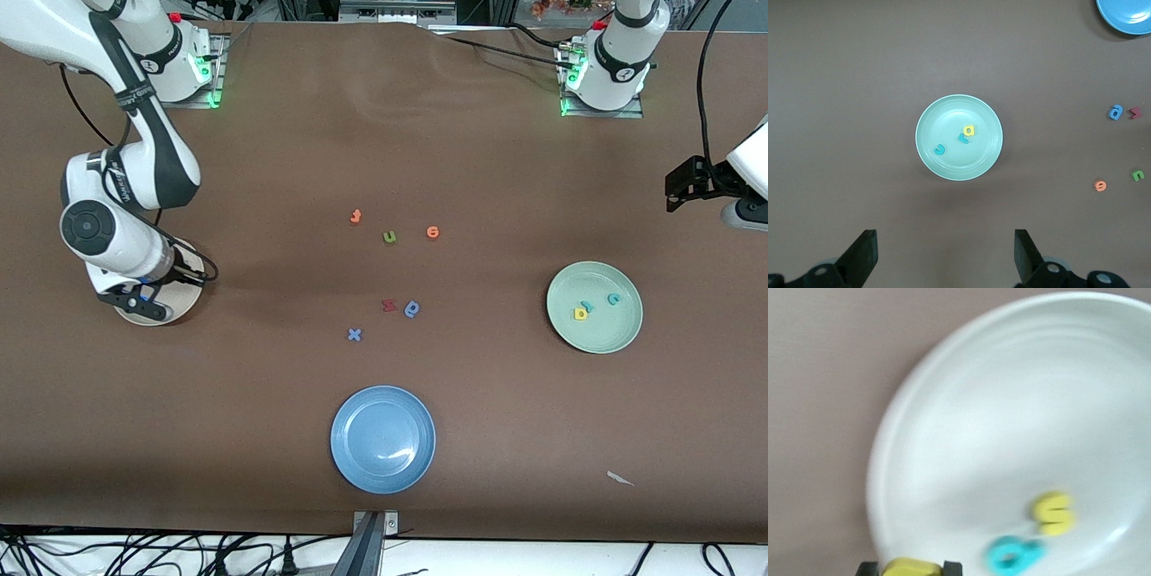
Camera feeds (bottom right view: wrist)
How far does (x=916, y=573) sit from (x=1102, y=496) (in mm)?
133

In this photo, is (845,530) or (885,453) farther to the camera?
(845,530)

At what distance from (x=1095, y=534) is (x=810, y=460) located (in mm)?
170

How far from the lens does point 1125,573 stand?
9.67 inches

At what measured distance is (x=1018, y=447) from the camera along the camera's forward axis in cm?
22.0

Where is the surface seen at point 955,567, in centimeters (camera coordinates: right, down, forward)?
(-0.2, 5.1, 15.1)

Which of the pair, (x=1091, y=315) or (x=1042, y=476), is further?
(x=1042, y=476)

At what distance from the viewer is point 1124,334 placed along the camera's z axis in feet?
0.663

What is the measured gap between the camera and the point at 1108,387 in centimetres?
21.7

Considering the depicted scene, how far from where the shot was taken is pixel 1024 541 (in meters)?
0.234

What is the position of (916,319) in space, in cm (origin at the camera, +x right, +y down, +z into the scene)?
(-2.2, -5.7, 20.5)

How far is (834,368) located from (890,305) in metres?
0.043

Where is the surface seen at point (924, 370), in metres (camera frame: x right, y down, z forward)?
(-0.016, -0.028, 0.187)

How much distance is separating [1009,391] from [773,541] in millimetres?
157

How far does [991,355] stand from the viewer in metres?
0.201

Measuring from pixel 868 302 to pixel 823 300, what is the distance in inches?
0.87

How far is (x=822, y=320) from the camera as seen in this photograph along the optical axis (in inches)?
7.83

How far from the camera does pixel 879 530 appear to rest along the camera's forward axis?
0.203 meters

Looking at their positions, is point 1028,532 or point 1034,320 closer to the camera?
point 1034,320

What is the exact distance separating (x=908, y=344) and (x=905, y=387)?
22mm

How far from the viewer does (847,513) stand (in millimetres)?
224
